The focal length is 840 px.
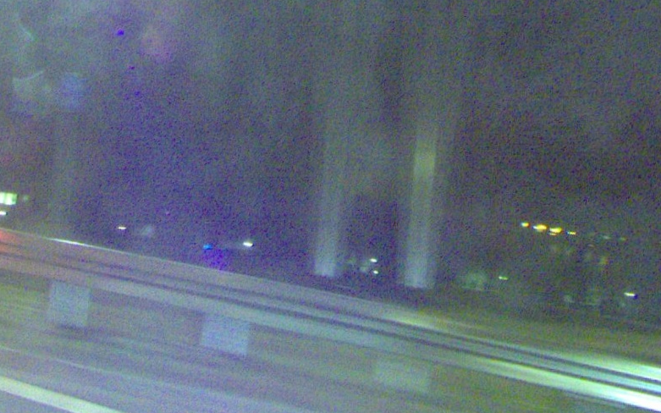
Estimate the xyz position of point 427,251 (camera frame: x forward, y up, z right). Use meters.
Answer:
(18.72, -0.91, 1.98)

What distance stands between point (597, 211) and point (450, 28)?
129 ft

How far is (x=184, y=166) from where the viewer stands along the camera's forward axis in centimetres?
4969

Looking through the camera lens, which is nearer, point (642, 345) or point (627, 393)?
point (627, 393)

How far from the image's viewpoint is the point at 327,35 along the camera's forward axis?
726 inches

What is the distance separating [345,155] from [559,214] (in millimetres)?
41584

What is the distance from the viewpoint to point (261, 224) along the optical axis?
6204 millimetres

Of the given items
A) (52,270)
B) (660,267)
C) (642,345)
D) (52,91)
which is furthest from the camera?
(660,267)

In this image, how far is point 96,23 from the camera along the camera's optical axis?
41.1 ft

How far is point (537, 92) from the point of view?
82257 millimetres

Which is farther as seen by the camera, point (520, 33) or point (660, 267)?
point (520, 33)

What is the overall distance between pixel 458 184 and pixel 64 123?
44388mm

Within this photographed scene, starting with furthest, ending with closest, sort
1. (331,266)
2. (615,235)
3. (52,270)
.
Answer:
(615,235) > (331,266) > (52,270)

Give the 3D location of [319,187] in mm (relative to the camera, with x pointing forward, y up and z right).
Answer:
(18224, 394, -283)

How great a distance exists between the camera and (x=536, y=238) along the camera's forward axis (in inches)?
2306

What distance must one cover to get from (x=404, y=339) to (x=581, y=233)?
2054 inches

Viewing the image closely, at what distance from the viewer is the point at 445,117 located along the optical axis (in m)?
19.1

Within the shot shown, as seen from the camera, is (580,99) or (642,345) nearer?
(642,345)

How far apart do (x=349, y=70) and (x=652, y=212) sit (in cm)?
4540

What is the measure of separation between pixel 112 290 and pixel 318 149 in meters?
12.4

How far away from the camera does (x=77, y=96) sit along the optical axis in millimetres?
12634

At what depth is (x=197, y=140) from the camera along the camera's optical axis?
48829 mm

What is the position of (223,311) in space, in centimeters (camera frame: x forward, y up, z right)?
(612, -74, -78)
